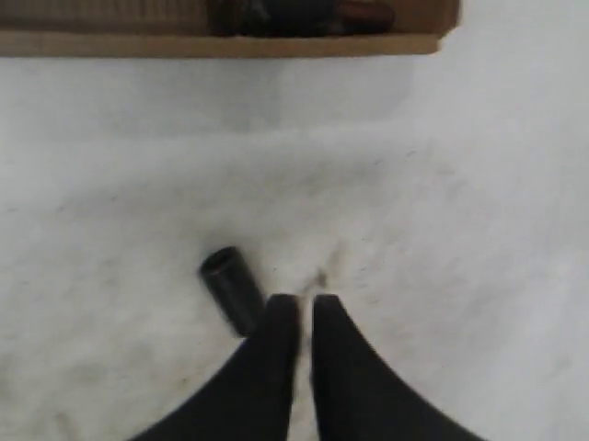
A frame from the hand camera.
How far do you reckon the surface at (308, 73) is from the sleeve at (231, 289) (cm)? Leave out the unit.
9.9
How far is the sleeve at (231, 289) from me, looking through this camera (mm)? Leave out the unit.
186
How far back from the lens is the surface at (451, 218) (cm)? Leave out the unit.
25.1
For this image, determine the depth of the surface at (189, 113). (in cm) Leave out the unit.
18.1
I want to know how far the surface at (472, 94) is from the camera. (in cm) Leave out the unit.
24.1
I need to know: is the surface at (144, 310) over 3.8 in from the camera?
yes
